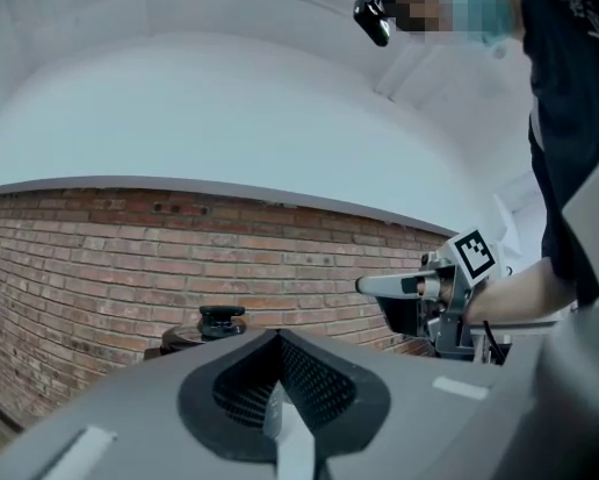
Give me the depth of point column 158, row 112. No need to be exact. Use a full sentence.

The z-distance from the camera to point column 158, row 112 is 52 cm.

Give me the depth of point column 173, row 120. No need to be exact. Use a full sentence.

The z-distance from the camera to point column 173, row 120 is 53 cm.

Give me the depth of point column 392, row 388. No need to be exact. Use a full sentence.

The z-distance from the camera to point column 392, row 388 is 5 cm.

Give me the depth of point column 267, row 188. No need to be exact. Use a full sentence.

The z-distance from the camera to point column 267, row 188 is 61 cm.

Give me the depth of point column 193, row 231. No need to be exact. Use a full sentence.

The z-distance from the camera to point column 193, row 231 is 59 cm.

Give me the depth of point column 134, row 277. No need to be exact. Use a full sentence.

The z-distance from the camera to point column 134, row 277 is 46 cm.

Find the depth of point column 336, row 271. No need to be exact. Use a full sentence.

The estimated depth of point column 336, row 271 from the camera is 78 cm.

